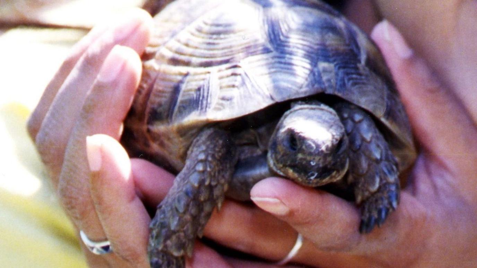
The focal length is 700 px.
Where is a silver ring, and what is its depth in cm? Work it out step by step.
Pixel: (96, 245)
Edge pixels: (79, 236), (111, 251)
Span in the image = √((111 − 79)² + (251 − 236)²) = 35 px
Real span ≈ 1.4 cm
Distance from the camera = focal length × real span ÷ span in the image = 700 × 1.4 ÷ 35 = 28.0 cm
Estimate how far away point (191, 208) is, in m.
0.246
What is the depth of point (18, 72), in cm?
31.7
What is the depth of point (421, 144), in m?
0.302
